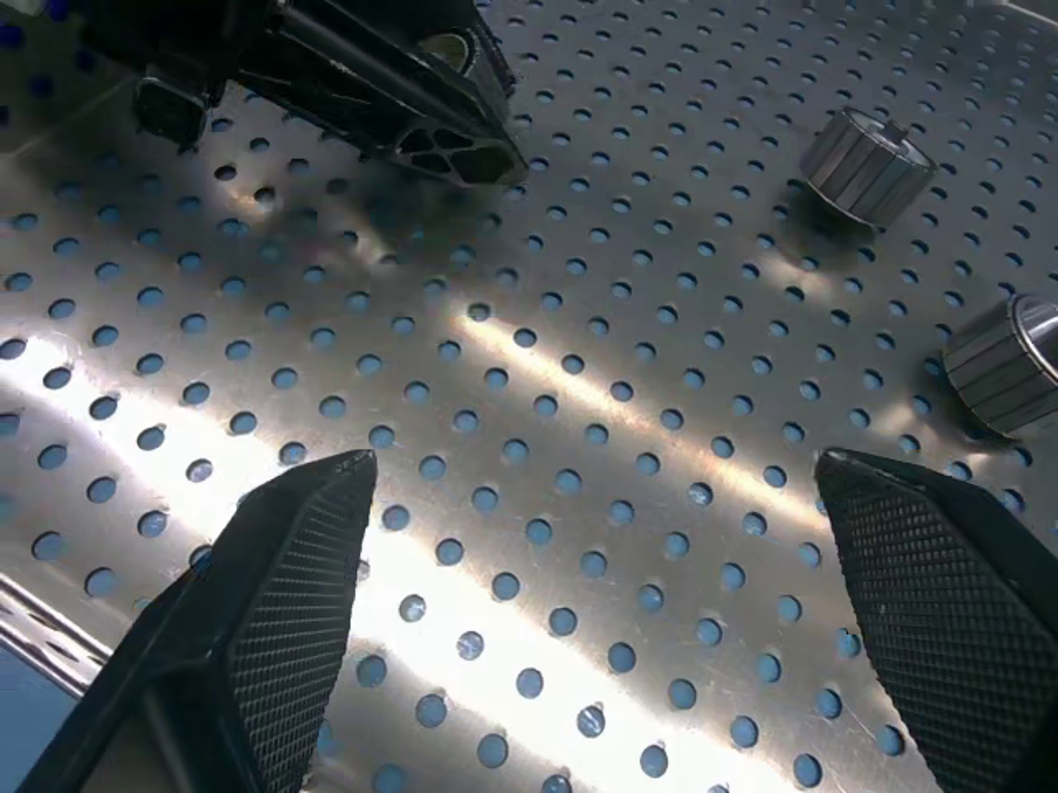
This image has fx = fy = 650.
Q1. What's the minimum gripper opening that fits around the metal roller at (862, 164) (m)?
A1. 0.038

